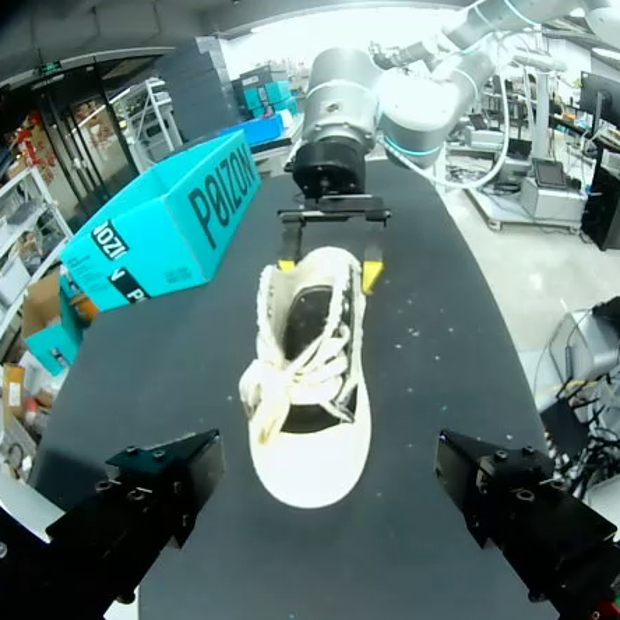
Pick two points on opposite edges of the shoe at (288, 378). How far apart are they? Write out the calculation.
Actual span ≈ 8.9 cm
Opposite edges: (240, 381), (361, 375)
Span in the image = √((361 - 240)² + (381 - 375)²) = 121 px
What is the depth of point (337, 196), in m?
0.310
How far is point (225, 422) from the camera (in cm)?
27.0
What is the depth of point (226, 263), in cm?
45.0
